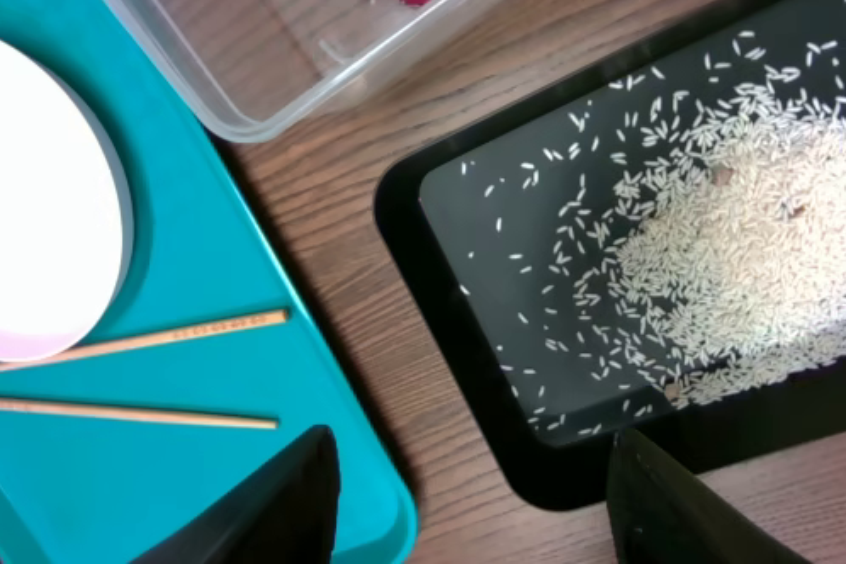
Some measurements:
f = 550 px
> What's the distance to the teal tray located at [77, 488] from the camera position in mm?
375 millimeters
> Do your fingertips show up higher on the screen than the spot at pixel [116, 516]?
yes
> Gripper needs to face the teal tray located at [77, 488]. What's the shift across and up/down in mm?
272 millimeters left and 230 millimeters down
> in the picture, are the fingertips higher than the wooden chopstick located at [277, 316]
no
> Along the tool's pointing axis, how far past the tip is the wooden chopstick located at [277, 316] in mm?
196 millimeters
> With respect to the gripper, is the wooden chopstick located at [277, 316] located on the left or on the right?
left
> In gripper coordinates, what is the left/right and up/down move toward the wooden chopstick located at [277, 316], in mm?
110 millimeters left and 89 millimeters down
